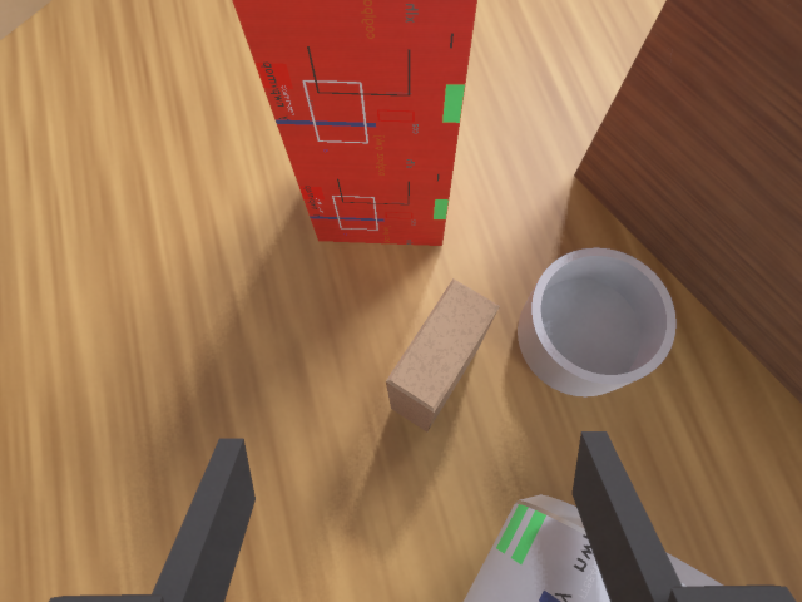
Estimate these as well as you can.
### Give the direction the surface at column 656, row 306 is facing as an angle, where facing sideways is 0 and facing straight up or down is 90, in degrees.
0

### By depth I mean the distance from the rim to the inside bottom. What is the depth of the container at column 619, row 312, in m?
0.02

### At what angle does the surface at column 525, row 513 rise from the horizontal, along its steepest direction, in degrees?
77

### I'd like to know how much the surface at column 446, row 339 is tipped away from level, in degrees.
0

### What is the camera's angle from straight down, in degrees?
19

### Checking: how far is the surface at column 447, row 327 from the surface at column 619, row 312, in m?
0.08

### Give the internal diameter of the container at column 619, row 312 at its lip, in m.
0.04

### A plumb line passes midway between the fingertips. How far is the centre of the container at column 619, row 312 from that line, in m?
0.07

